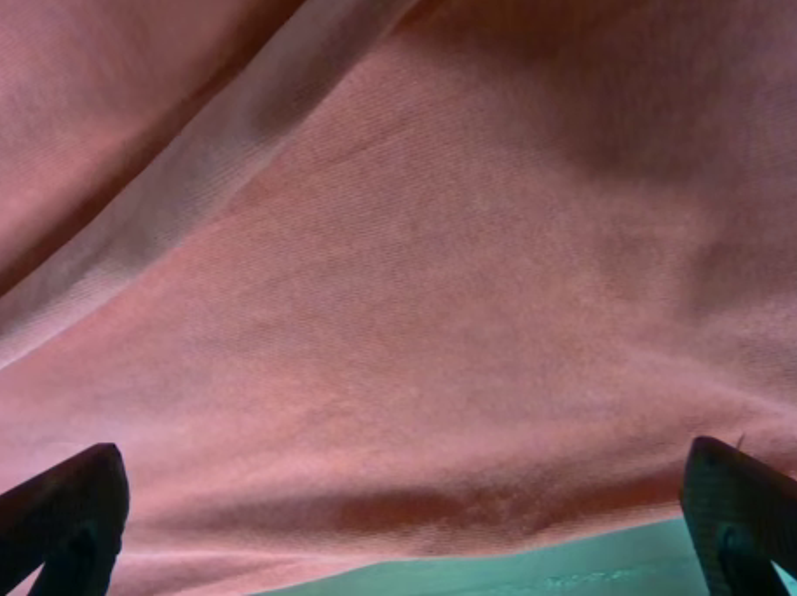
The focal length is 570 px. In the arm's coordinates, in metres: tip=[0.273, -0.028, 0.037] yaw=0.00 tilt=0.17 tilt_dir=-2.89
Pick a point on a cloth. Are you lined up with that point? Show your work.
Cloth: at (391, 239)
Spot straight below the gripper: (434, 330)
Error right in the picture: about -0.010 m
Error up in the picture: about 0.024 m
Picture right, in the arm's axes = (cos(yaw), sin(yaw)) = (cos(0.00), sin(0.00)) = (1.000, 0.000)
Picture up, in the arm's axes = (-sin(yaw), cos(yaw)) = (0.000, 1.000)
Move = error right * picture right + error up * picture up = -0.010 * (1.000, 0.000) + 0.024 * (0.000, 1.000) = (-0.010, 0.024) m
New position = tip + move = (0.273, -0.028) + (-0.010, 0.024) = (0.263, -0.004) m
Distance to move = sqrt((-0.010)^2 + 0.024^2) = 0.026 m
Lined up (within 0.02 m)? 0.026 >= 0.02, so no
